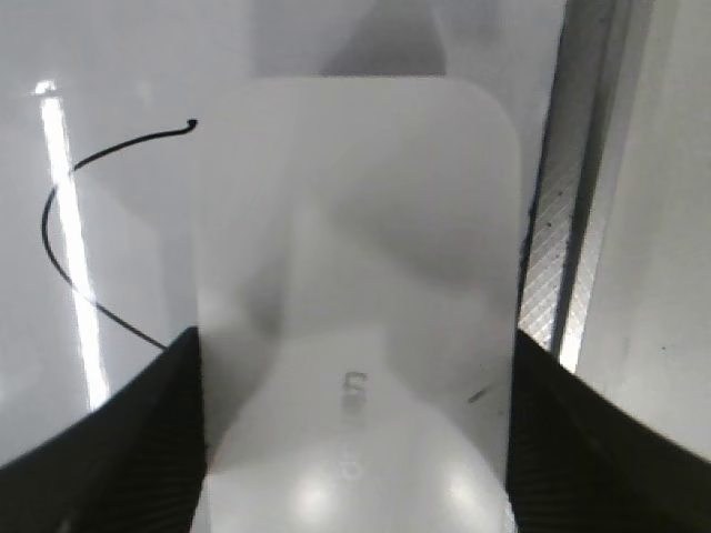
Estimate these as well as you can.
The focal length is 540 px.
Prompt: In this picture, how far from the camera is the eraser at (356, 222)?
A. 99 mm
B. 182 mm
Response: A

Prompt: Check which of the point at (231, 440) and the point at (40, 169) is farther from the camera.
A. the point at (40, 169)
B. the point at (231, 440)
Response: A

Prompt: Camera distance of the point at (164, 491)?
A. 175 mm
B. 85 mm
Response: B

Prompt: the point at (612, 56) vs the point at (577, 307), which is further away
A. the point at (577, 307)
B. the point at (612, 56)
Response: A

